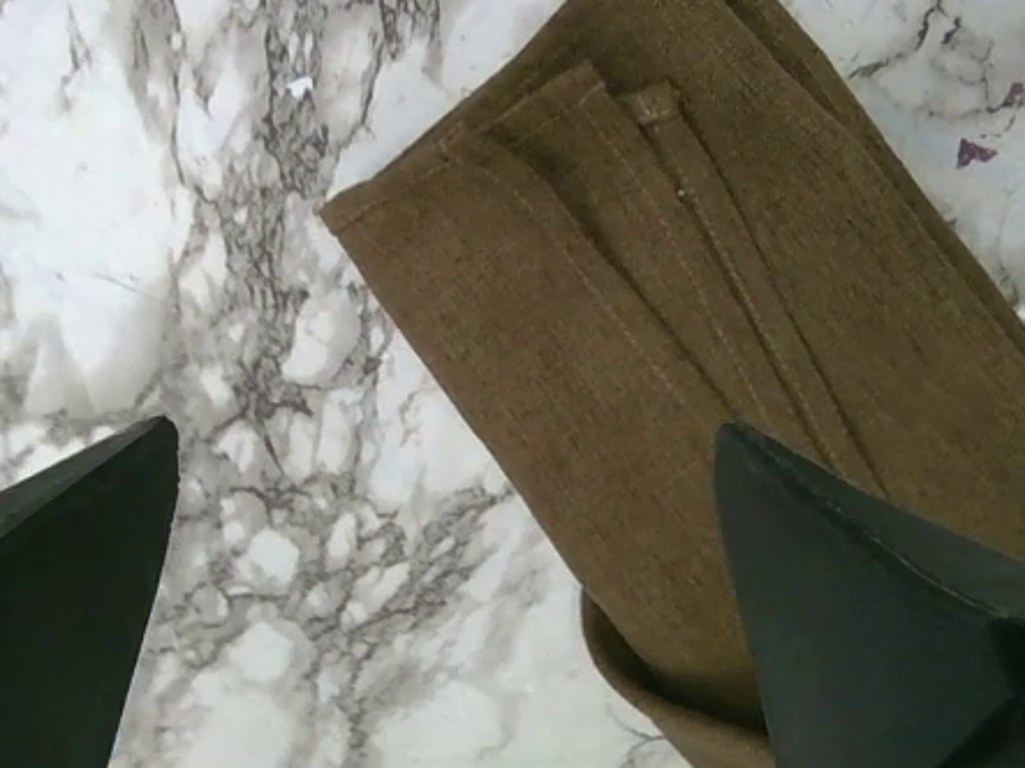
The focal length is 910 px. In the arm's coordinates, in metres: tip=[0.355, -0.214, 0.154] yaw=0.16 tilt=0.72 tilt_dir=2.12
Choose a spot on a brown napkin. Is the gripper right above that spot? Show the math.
Brown napkin: pixel (658, 239)
Where the gripper would land: (591, 312)
Error right in the image: about 0.018 m
Error up in the image: about 0.021 m
Image right, in the arm's axes = (cos(yaw), sin(yaw)) = (cos(0.16), sin(0.16)) = (0.987, 0.159)
Image up, in the arm's axes = (-sin(yaw), cos(yaw)) = (-0.159, 0.987)
Move = error right * image right + error up * image up = 0.018 * (0.987, 0.159) + 0.021 * (-0.159, 0.987) = (0.014, 0.024) m
New position = tip + move = (0.355, -0.214) + (0.014, 0.024) = (0.369, -0.190) m
Distance to move = sqrt(0.014^2 + 0.024^2) = 0.028 m
Lined up (within 0.02 m)? 0.028 >= 0.02, so no
